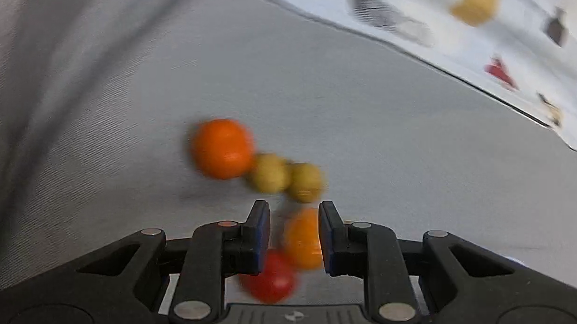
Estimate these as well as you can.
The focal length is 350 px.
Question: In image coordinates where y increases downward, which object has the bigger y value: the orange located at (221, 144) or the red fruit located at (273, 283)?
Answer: The red fruit.

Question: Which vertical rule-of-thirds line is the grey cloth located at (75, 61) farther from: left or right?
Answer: Right.

